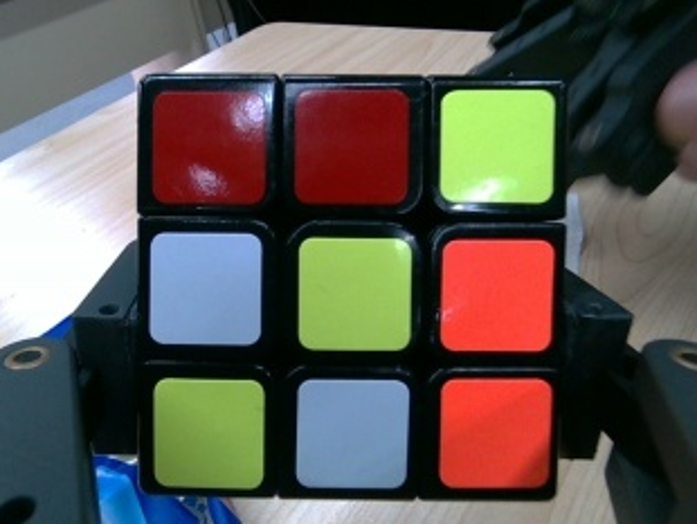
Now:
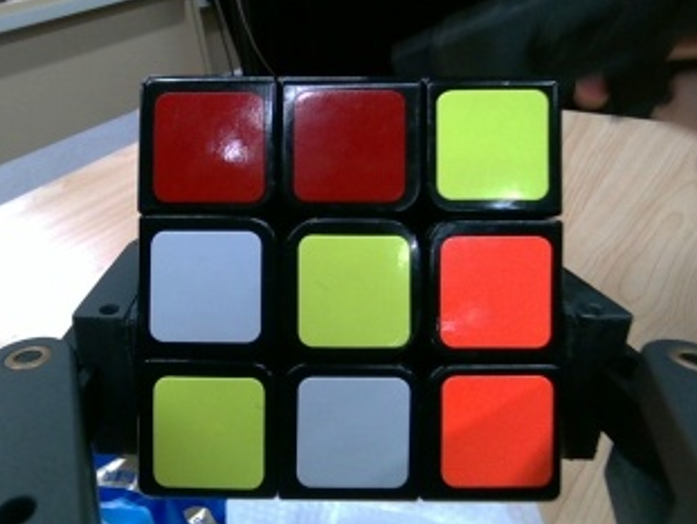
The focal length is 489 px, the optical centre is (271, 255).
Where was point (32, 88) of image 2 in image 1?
[20, 55]
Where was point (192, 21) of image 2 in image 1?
out of view
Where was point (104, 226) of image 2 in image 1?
[90, 185]
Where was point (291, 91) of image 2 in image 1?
moved
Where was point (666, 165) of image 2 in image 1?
hidden
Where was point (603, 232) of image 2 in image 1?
hidden
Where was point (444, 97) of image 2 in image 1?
moved
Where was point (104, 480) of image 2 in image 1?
hidden
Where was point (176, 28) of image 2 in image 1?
out of view
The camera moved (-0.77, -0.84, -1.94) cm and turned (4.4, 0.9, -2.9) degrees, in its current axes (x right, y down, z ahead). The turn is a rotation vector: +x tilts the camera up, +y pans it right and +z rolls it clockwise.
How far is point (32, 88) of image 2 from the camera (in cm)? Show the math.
Same point in image 1: (20, 55)
Lens distortion: small
With the camera's turn undone = (20, 55) rotated by (-4.4, -0.9, 2.9) degrees = (27, 84)
Shift in x = 27 - 32 = -5 px, too small to triangulate
Depth ≈ 150.3 cm
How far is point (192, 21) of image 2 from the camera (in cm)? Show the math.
Same point in image 1: out of view, so can't triangulate
Depth ≈ 181.5 cm
